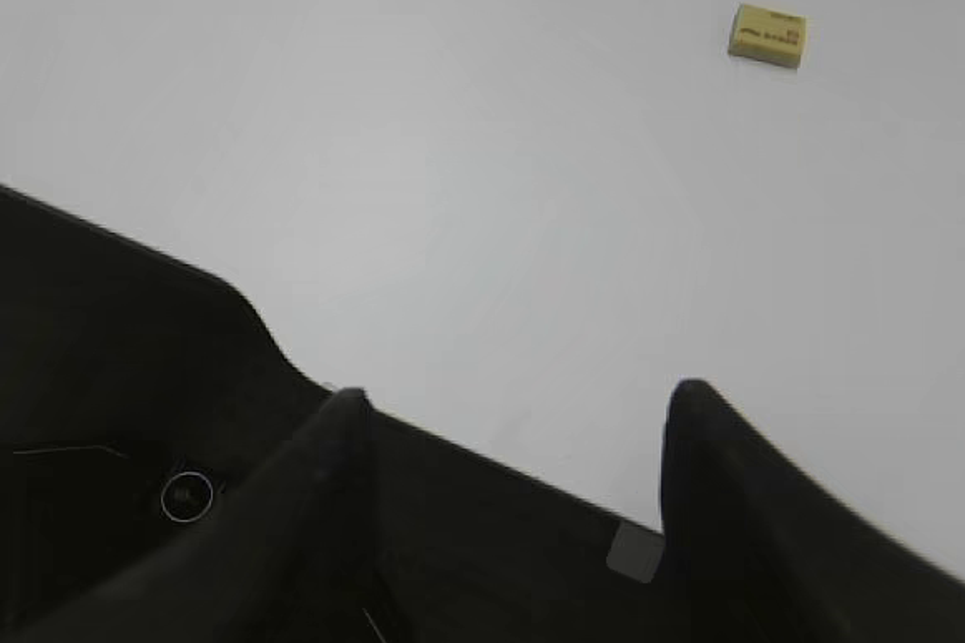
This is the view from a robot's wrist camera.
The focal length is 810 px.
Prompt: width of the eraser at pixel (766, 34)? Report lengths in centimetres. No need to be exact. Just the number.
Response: 2

